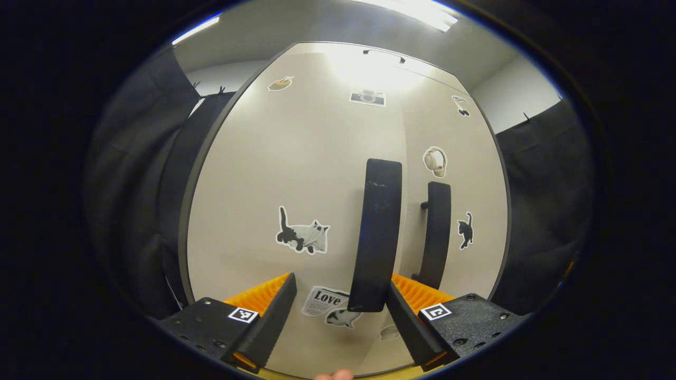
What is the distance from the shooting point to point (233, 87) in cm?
71.8

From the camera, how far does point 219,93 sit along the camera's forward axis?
2.233 ft
